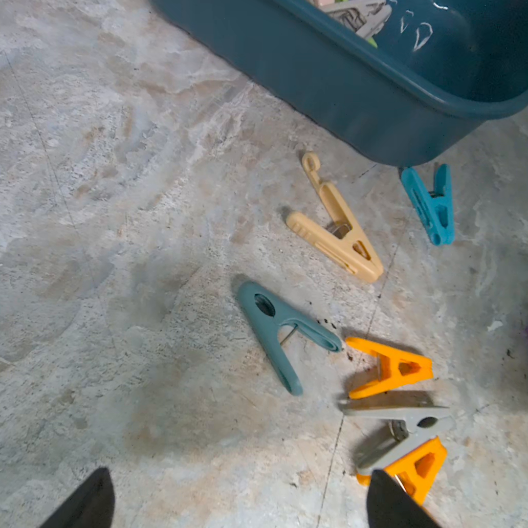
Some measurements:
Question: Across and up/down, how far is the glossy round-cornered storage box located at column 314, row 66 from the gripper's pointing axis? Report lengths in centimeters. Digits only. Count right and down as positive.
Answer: 4, -10

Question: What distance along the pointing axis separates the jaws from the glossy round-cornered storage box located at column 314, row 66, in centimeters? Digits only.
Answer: 14

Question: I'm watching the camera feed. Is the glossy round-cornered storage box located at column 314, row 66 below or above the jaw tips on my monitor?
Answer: above

